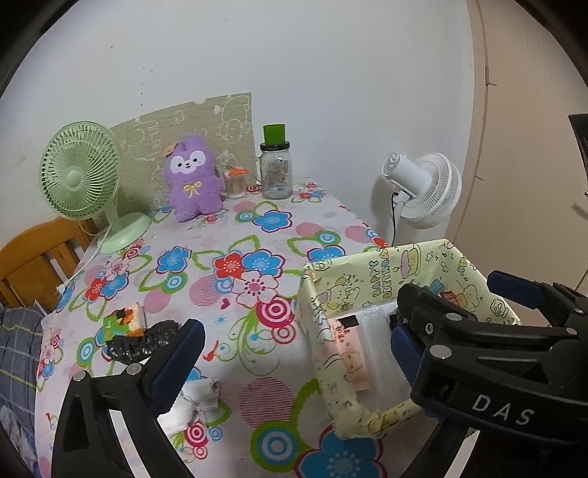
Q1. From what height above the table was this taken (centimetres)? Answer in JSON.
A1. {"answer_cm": 24.0}

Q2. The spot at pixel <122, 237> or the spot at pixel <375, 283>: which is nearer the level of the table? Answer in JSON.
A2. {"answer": "spot at pixel <122, 237>"}

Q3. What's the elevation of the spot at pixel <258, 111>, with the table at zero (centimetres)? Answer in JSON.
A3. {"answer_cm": 22.1}

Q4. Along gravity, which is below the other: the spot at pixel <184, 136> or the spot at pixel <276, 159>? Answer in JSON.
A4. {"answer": "spot at pixel <276, 159>"}

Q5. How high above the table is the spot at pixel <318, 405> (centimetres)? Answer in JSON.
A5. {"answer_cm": 0.0}

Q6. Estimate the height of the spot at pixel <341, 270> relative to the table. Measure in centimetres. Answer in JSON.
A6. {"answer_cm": 8.9}

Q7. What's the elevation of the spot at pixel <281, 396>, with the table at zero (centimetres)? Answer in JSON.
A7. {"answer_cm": 0.0}

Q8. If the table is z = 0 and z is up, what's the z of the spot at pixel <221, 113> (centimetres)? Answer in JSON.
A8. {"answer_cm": 23.0}

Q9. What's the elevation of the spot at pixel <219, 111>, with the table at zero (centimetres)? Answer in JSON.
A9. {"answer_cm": 23.8}

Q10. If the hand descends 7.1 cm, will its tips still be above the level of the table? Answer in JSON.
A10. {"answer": true}

